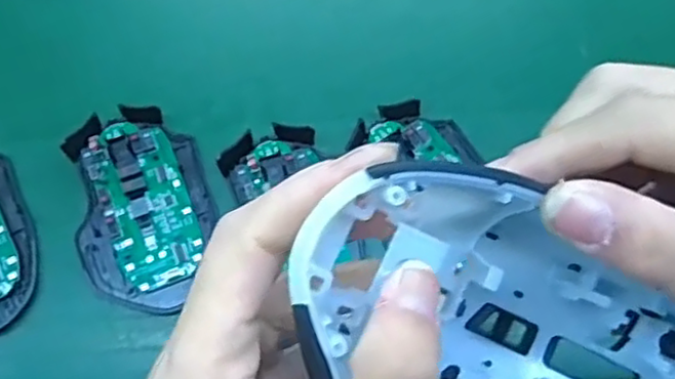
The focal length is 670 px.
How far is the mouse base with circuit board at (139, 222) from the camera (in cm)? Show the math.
Opposite edges: (152, 105), (152, 313)
Actual span: about 11.3 cm
Span in pixels = 313 - 105 = 208 px
Depth = focal length * actual span / span in pixels = 670 * 11.3 / 208 = 36.4 cm
